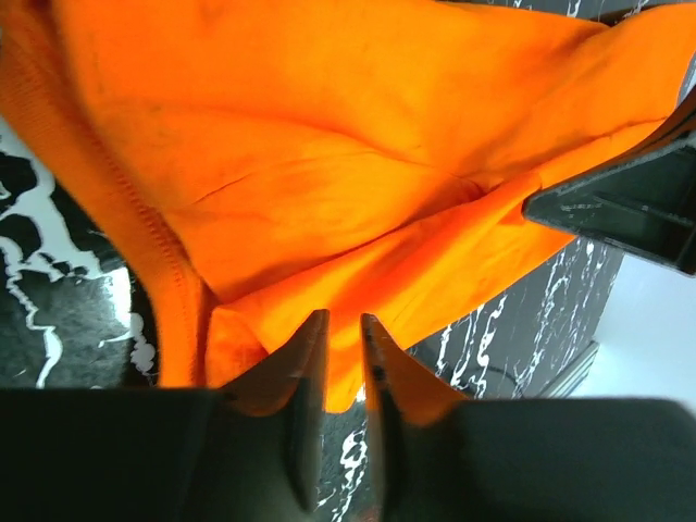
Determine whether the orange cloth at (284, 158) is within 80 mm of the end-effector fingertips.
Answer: yes
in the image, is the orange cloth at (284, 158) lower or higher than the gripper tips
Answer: higher
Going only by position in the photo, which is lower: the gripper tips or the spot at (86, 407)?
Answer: the spot at (86, 407)
